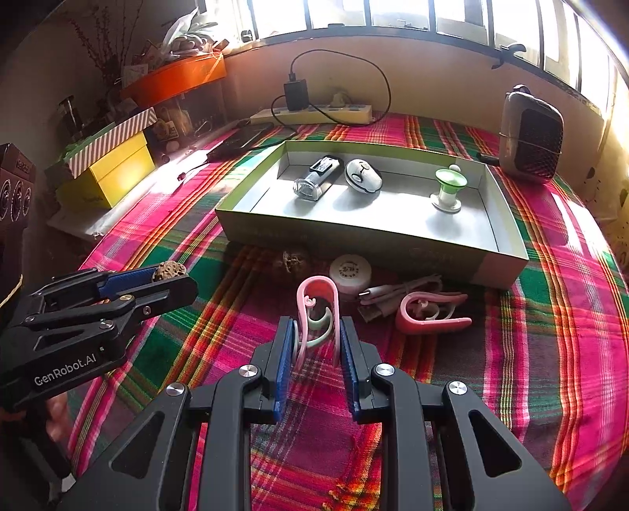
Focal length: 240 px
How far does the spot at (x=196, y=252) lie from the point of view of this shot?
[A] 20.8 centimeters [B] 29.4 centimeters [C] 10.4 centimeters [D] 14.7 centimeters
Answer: A
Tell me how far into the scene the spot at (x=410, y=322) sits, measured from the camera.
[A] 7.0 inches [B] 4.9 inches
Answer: B
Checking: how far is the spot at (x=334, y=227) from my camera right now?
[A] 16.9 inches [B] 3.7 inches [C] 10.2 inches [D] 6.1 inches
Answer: D
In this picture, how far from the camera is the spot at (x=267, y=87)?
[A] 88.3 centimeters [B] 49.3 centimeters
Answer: B
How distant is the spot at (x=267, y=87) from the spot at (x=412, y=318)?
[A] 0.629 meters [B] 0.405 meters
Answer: A
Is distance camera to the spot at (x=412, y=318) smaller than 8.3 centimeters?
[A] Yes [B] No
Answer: B
